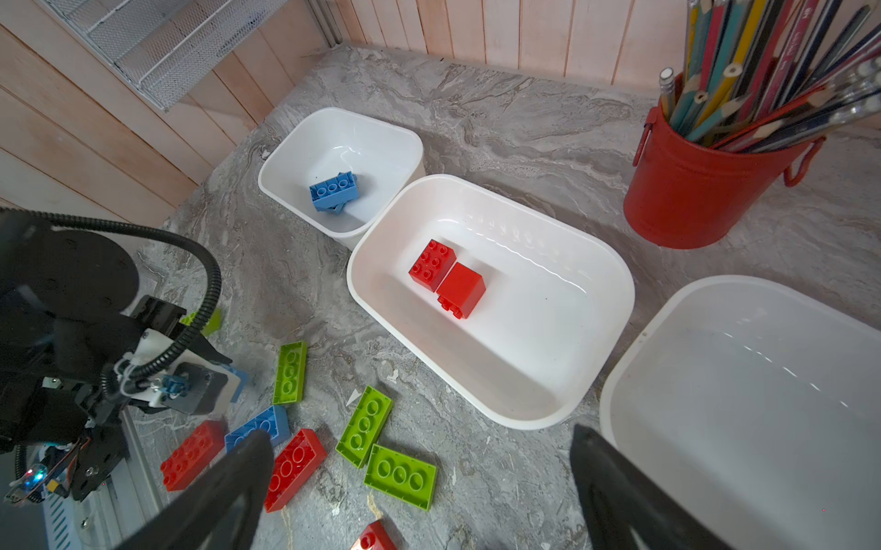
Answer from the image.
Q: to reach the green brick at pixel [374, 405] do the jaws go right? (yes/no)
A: no
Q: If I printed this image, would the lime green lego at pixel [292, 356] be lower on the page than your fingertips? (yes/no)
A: No.
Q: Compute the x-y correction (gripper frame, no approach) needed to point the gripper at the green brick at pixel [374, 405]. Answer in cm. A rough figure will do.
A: In the gripper's frame, pointing the fingers straight at the green brick at pixel [374, 405] calls for a shift of 5cm to the left and 17cm down.
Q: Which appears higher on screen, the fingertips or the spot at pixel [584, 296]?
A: In the camera image, the spot at pixel [584, 296] appears higher than the fingertips.
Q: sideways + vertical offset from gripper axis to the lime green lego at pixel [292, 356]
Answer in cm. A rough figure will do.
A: It's 16cm to the left and 16cm down in the gripper's frame.
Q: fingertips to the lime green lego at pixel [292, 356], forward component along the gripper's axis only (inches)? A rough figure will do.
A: 9in in the pointing direction.
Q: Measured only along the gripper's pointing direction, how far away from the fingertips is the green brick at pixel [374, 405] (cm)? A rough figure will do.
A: That'd be 16cm.
